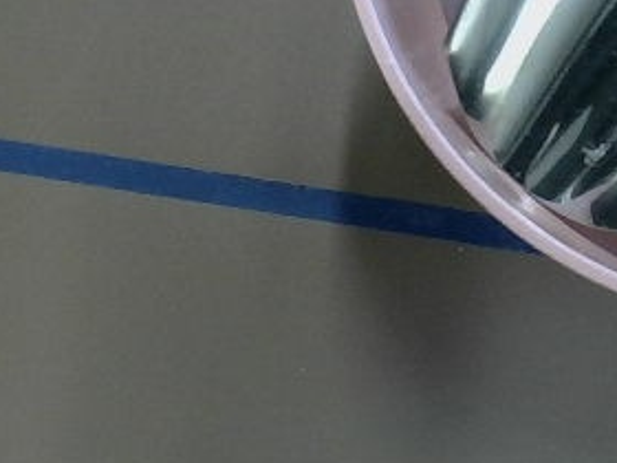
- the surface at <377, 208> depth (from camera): 32 cm
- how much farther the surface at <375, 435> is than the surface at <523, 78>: 7 cm
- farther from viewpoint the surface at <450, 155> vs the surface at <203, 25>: the surface at <203, 25>
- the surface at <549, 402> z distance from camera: 30 cm
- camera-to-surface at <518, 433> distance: 30 cm
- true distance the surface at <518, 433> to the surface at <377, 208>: 8 cm
